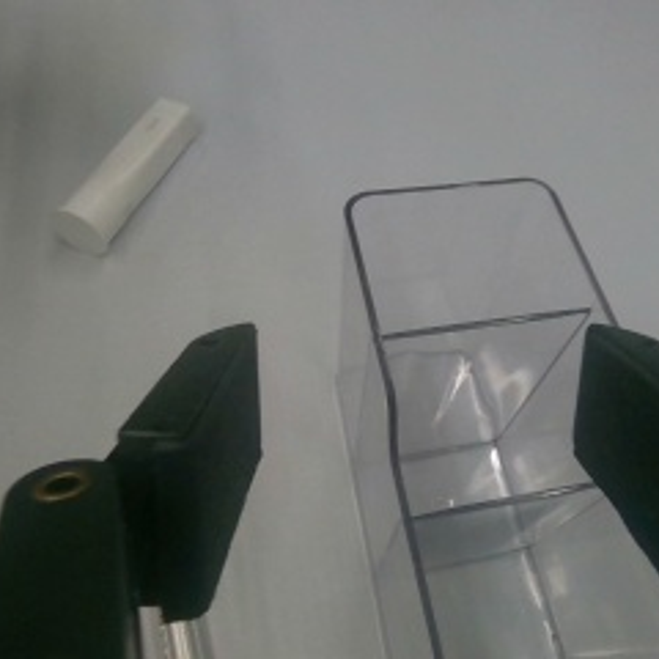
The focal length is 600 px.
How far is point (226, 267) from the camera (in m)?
0.276
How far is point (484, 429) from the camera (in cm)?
24.2
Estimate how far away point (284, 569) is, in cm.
20.9
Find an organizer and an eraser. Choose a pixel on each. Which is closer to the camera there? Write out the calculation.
Organizer: pixel (514, 572), depth ≈ 21.5 cm
Eraser: pixel (94, 215), depth ≈ 25.8 cm
Depths: 21.5 < 25.8
Answer: organizer
